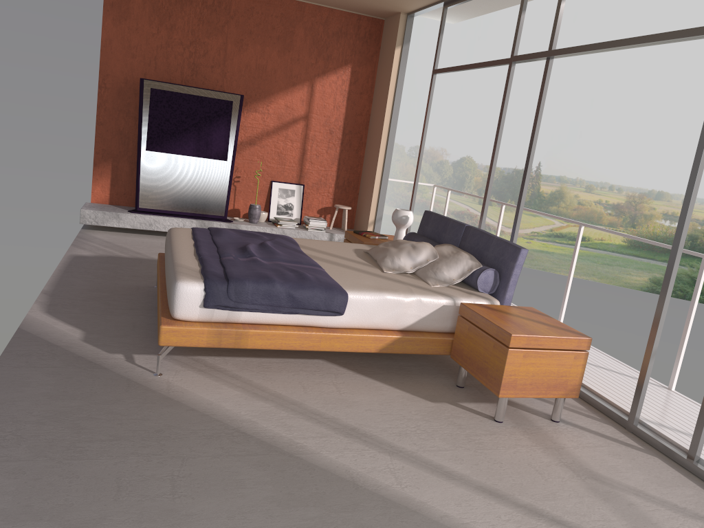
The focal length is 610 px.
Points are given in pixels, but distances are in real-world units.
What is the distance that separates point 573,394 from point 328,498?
5.96 ft

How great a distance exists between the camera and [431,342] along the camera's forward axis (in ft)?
13.4

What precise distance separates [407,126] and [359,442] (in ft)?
75.4

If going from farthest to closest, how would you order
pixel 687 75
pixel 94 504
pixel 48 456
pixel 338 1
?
pixel 687 75 → pixel 338 1 → pixel 48 456 → pixel 94 504

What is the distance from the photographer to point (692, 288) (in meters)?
21.9

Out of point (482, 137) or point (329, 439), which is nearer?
point (329, 439)

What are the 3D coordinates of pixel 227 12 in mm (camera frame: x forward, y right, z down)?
(7602, -1547, -3133)

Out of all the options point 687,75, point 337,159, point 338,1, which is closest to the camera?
point 338,1

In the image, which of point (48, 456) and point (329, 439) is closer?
point (48, 456)

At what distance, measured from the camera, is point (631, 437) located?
3.69 metres

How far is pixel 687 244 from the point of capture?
859 inches

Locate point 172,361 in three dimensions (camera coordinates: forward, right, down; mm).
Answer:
(3790, -1118, 609)

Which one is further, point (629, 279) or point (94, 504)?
point (629, 279)

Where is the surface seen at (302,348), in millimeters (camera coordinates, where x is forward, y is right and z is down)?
(3799, -311, 525)

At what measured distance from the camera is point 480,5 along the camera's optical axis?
6.74 metres

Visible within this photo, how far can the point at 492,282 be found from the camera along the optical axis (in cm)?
439

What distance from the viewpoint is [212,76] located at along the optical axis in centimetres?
772

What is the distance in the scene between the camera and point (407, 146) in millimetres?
25171

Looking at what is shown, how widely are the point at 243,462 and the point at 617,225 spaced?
22471 millimetres

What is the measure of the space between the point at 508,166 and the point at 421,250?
66.2 ft

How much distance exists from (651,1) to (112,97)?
20.5 m

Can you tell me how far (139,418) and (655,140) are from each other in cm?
2281

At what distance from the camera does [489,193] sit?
18.3 ft
